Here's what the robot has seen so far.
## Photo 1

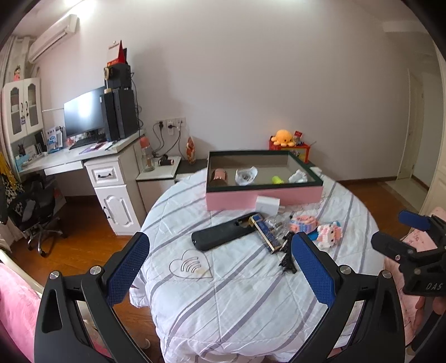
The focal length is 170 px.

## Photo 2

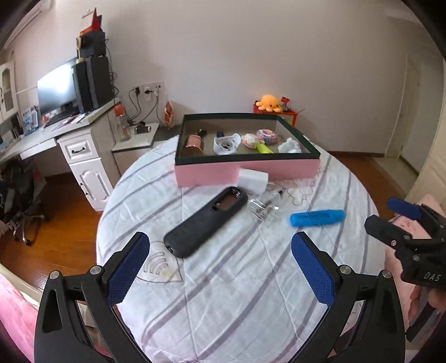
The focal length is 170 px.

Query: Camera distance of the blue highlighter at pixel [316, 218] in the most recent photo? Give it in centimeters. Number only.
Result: 23.2
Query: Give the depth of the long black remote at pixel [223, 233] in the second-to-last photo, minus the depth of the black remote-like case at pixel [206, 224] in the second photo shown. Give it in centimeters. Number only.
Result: 6.8
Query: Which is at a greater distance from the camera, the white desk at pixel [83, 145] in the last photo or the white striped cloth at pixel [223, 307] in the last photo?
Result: white desk
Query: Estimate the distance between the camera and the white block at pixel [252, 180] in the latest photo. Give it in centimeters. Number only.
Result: 27.4
